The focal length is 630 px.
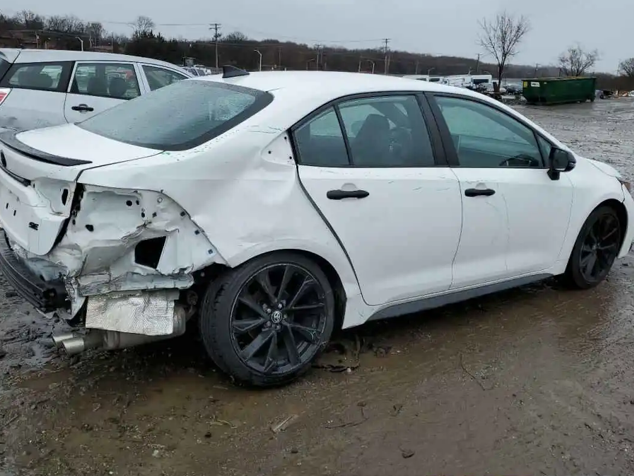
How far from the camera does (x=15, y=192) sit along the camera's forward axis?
3218mm

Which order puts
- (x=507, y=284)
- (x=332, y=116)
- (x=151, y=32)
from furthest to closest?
(x=151, y=32), (x=507, y=284), (x=332, y=116)

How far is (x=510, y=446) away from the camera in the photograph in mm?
3008

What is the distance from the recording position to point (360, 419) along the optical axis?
3.18 metres

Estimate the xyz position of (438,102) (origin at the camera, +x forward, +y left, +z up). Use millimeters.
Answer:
(3977, -765, 850)

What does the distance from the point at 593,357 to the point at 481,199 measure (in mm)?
1208

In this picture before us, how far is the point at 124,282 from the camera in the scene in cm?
300

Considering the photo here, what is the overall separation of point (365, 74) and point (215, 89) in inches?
41.9

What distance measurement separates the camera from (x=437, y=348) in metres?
3.99

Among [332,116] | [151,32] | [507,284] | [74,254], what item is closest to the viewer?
[74,254]

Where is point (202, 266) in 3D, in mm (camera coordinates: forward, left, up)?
(3029, 546, -136)

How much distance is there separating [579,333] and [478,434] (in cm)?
159

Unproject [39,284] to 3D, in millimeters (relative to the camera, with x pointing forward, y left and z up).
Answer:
(3013, 1310, -221)

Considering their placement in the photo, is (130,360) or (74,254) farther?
(130,360)

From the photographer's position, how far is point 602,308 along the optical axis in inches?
186

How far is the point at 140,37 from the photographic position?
222 feet

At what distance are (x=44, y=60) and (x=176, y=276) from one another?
17.6ft

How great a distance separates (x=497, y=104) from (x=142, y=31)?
258 feet

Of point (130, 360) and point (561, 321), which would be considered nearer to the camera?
point (130, 360)

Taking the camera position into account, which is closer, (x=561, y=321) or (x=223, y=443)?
(x=223, y=443)

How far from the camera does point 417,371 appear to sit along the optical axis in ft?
12.1

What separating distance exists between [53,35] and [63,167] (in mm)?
52891

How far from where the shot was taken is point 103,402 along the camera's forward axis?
324 cm
